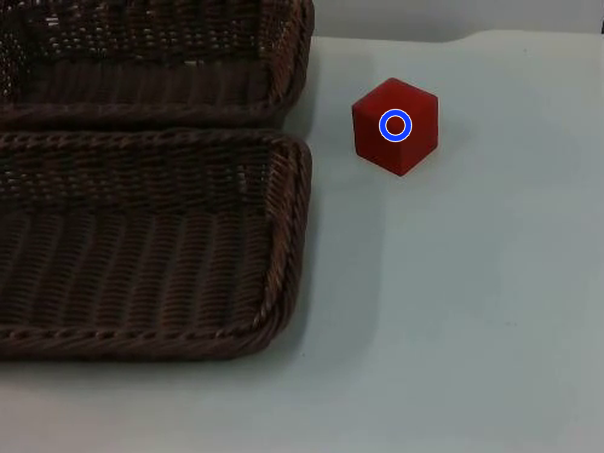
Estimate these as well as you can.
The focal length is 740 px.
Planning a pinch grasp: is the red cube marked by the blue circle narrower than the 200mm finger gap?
yep

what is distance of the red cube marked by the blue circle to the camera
559mm

